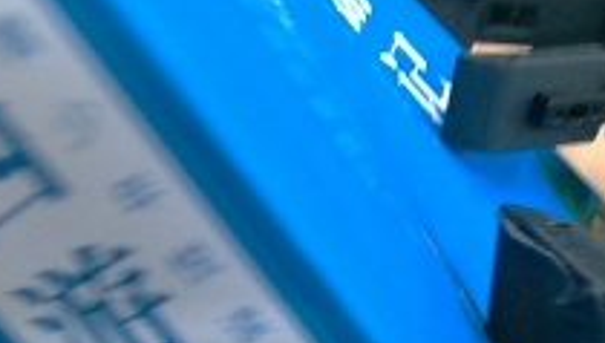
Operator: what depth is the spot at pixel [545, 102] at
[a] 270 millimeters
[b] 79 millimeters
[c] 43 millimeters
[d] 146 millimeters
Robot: d
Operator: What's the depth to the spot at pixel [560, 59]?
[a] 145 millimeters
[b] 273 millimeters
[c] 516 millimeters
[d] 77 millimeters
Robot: a
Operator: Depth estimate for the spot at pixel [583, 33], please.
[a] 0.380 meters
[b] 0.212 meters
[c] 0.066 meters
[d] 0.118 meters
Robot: b
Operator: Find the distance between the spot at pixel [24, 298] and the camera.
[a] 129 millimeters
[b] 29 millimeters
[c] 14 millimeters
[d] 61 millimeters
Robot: d
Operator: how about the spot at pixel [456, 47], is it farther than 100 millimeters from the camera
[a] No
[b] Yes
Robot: b
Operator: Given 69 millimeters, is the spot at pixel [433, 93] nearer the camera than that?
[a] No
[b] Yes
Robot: a
